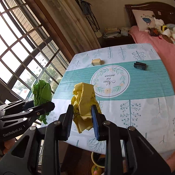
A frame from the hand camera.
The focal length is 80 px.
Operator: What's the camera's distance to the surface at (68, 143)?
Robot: 0.305m
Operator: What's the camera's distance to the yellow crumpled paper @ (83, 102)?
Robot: 0.116m
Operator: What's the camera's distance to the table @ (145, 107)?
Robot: 0.266m
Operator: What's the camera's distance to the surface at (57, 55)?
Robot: 0.951m
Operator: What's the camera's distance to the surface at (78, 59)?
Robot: 0.685m
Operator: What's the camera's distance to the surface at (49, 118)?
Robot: 0.424m
